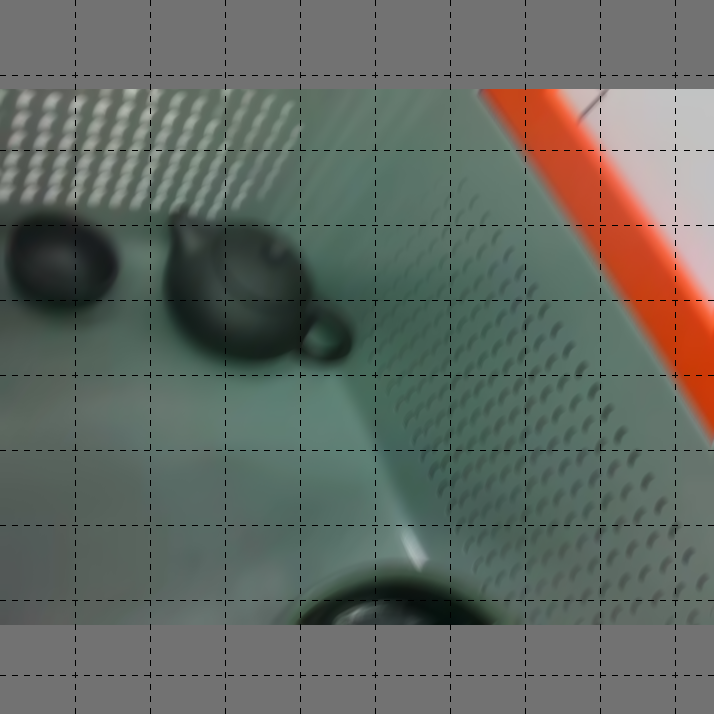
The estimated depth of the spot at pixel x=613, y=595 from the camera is 11.2 in.
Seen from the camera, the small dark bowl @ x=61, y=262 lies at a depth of 12.4 in.
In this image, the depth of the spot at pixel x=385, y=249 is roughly 14.0 in.
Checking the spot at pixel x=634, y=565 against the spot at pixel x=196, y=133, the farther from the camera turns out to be the spot at pixel x=196, y=133.
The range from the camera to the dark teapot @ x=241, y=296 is 12.9 in.
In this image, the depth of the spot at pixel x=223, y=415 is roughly 13.3 in.
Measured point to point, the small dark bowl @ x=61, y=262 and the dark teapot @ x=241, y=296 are 3.3 in apart.
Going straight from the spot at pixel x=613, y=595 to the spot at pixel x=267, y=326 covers 7.8 in.
